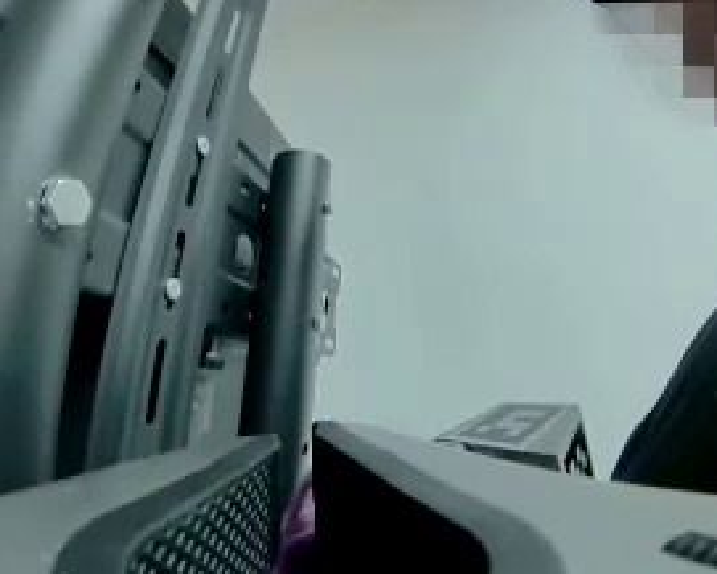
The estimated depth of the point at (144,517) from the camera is 6.2 centimeters.
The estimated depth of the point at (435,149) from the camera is 78.4 centimeters.
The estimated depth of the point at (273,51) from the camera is 91.2 centimeters.
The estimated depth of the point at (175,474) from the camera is 8.0 centimeters.
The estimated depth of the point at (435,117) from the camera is 79.6 centimeters.
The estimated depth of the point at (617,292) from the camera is 67.6 centimeters.
